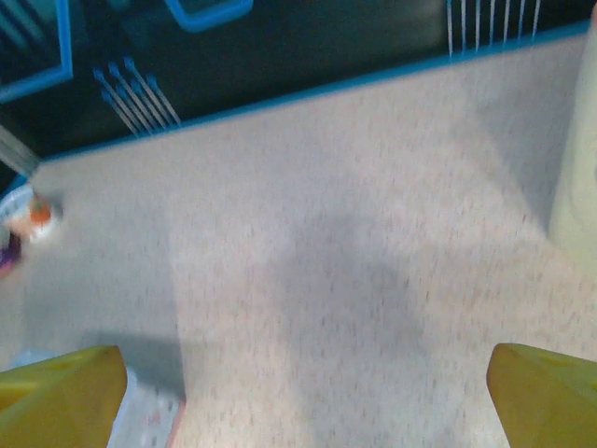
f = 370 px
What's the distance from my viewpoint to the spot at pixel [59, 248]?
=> 59.4 cm
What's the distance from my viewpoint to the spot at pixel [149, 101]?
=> 69.3 cm
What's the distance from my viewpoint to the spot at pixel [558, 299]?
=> 29.8 cm
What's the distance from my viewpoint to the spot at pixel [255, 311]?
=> 39.3 cm
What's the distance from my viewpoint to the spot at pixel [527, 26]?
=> 50.9 cm
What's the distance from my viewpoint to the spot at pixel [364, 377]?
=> 31.5 cm
